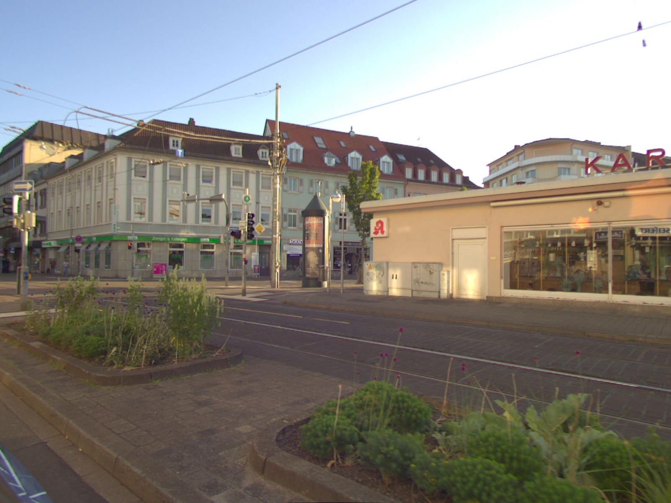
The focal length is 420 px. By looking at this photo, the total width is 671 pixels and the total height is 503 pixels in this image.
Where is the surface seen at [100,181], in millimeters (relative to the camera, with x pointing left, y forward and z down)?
(22319, 39831, -6466)

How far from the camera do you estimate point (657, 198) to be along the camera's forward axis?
1209 cm

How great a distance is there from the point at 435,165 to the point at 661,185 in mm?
45749

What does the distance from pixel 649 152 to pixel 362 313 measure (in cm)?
957

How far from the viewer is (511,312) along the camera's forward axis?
1254cm

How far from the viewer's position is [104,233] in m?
38.8

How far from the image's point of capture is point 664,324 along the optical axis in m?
10.1

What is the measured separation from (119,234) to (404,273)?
29753mm

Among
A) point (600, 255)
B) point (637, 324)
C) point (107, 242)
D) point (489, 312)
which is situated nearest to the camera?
point (637, 324)

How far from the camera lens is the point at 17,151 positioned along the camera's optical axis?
60562 mm

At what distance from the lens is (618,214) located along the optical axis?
41.7ft

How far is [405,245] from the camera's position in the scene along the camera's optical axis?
1761 centimetres

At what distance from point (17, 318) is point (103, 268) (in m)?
31.8

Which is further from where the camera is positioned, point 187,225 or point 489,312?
point 187,225

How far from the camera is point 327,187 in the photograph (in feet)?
150

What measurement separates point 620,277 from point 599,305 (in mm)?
1263

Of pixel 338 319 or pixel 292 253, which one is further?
pixel 292 253

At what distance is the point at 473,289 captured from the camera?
1578cm

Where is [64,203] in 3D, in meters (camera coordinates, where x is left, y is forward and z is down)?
(30.20, 46.72, -5.22)

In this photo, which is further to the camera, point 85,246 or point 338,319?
point 85,246

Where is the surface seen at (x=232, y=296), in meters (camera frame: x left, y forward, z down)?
(4.23, 17.16, 1.81)

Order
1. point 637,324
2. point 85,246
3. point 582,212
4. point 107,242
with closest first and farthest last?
point 637,324, point 582,212, point 107,242, point 85,246

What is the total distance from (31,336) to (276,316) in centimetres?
540
